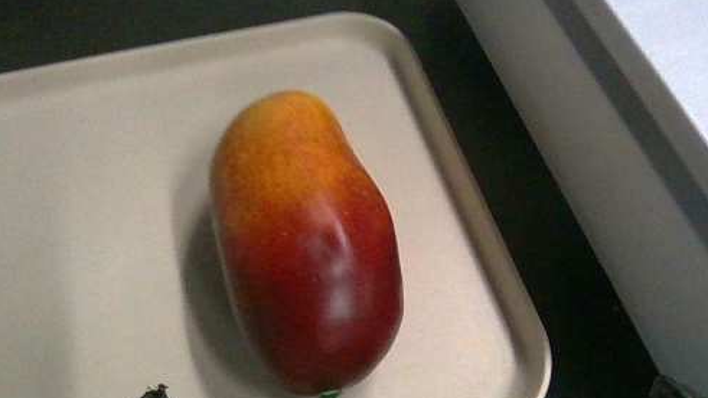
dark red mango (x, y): <309, 250>
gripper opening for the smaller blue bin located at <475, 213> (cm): Not in this picture
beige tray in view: Yes
